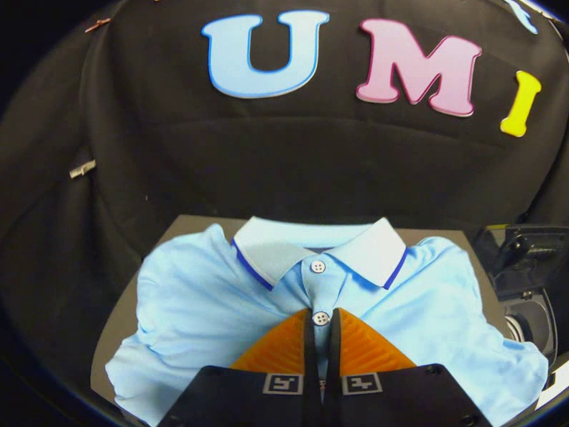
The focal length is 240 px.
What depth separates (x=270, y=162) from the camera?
0.681m

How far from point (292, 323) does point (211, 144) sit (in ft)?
2.114

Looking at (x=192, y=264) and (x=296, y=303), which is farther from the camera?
(x=192, y=264)

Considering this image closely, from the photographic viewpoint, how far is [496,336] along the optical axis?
9.6cm

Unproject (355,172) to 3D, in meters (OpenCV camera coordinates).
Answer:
(0.209, -0.145, 0.676)

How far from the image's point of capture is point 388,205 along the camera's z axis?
29.45 inches

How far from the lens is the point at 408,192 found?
70.1 centimetres

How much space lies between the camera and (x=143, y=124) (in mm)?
598

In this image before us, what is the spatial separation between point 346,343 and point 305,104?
0.608m

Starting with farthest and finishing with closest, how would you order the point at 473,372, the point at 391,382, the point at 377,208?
the point at 377,208
the point at 473,372
the point at 391,382

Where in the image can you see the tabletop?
(199,226)

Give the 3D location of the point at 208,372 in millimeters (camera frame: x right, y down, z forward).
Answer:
(-33, 68, 67)

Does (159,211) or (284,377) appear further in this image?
(159,211)

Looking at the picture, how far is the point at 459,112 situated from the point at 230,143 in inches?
26.83

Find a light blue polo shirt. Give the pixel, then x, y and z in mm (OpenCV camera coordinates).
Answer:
[199, 309], at (-66, 79, 152)

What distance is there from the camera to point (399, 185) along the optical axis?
0.688 meters

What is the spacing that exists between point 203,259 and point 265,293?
0.065 meters

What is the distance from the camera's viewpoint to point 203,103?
1.833 ft

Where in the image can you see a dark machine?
(533, 274)

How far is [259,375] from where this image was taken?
0.222 ft
